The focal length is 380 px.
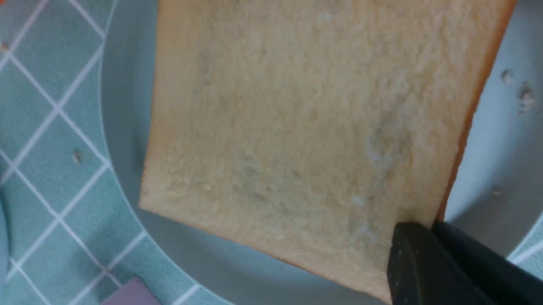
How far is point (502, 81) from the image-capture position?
0.15m

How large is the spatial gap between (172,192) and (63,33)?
11.5 centimetres

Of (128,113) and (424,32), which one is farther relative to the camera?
(128,113)

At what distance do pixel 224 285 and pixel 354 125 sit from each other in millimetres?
110

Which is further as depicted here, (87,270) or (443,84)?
(87,270)

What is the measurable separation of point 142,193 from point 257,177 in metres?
0.05

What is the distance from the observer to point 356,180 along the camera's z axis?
0.380ft

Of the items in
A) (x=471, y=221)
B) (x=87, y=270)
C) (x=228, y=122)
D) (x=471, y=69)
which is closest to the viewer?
(x=471, y=69)

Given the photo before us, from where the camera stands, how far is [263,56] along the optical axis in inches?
4.71

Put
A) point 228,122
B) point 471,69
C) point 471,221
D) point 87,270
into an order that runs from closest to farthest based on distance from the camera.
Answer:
point 471,69, point 228,122, point 471,221, point 87,270

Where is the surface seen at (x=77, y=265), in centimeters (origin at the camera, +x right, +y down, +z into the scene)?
(-10.9, 6.0, 21.2)

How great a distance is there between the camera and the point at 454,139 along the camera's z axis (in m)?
0.10

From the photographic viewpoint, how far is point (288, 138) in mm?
122

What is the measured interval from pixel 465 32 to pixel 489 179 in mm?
82

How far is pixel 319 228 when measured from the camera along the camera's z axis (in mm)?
123

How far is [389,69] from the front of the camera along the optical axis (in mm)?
107

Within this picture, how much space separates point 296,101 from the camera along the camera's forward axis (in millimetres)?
119

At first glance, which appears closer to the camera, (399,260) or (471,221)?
(399,260)

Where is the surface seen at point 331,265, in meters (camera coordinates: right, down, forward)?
(0.018, 0.035, 0.123)

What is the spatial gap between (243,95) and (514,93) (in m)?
0.11

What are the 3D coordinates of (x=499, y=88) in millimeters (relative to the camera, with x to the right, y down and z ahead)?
(89, -27, 152)

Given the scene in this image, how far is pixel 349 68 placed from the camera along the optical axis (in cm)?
11.1
